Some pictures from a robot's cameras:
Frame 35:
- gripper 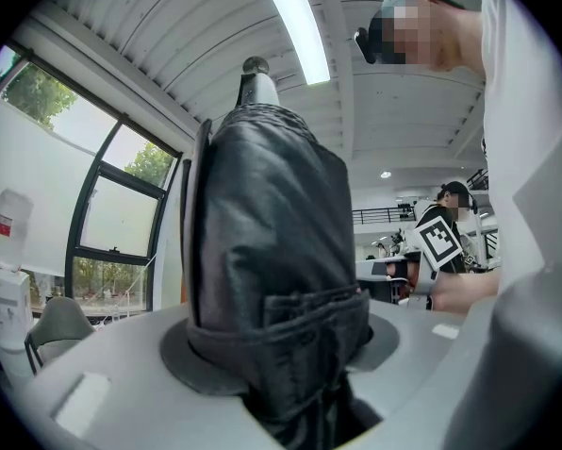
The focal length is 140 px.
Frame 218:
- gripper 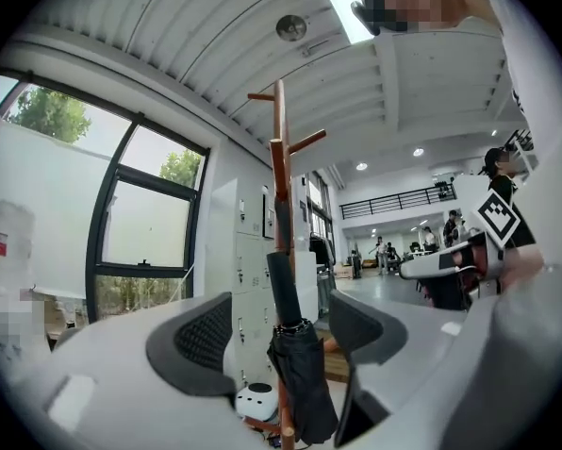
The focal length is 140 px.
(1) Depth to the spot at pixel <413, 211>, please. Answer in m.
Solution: 4.52 m
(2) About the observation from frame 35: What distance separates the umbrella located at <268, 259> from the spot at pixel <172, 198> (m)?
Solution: 1.99 m
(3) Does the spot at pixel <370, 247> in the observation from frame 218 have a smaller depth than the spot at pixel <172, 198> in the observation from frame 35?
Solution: no
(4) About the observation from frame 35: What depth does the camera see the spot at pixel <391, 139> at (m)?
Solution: 1.70 m
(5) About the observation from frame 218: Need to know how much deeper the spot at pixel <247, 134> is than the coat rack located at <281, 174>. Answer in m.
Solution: 1.65 m
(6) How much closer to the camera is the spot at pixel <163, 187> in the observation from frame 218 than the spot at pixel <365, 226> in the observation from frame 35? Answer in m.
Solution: 6.74 m
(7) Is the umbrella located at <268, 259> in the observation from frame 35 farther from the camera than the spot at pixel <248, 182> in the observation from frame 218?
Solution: no
